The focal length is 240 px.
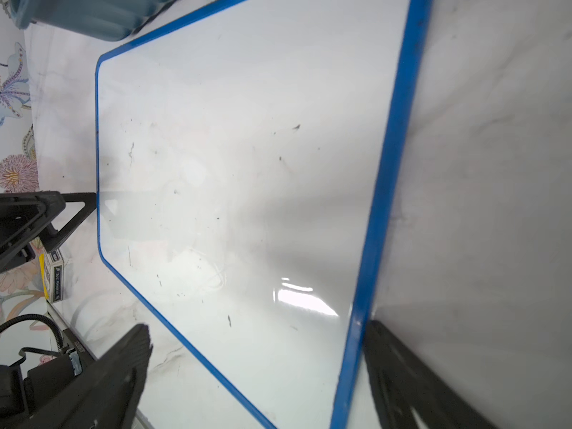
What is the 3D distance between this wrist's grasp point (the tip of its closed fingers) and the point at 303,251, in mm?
42

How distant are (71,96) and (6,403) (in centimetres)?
38.4

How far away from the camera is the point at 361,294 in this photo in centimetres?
10.3

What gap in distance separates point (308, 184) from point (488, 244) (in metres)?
0.063

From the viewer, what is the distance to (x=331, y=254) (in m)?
0.109

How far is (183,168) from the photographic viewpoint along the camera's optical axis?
0.162m

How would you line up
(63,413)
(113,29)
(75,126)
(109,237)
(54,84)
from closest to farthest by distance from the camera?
(63,413) < (113,29) < (109,237) < (75,126) < (54,84)

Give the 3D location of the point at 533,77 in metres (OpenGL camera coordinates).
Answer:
(0.066, 0.035, -0.073)

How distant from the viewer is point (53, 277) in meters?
0.405

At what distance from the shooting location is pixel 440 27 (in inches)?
3.19

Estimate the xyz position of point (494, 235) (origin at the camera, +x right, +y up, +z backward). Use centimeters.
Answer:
(6.1, -0.6, -8.1)

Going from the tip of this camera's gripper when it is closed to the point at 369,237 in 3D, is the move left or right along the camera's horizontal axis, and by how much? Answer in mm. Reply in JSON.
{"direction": "right", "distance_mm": 44}

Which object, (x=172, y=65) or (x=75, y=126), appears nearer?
(x=172, y=65)

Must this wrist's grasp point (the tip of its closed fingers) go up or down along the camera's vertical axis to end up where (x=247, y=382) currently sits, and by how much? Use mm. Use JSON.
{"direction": "down", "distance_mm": 47}

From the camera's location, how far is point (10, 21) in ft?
1.493

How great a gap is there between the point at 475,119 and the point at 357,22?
0.052 m

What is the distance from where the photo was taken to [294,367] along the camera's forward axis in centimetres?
12.6

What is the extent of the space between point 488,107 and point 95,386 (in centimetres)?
13.4

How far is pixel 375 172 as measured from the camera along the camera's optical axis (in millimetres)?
95

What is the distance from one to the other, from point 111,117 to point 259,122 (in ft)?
0.674

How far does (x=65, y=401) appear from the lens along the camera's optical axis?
0.055 metres

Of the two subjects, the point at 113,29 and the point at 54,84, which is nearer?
the point at 113,29

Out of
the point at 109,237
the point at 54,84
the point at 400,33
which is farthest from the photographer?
the point at 54,84

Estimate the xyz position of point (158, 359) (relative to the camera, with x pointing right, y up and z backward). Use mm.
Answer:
(-117, -123, -210)

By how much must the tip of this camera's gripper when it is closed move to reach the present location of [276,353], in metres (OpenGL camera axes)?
(0.006, -0.021, -0.035)

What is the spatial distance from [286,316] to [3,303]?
77.4cm
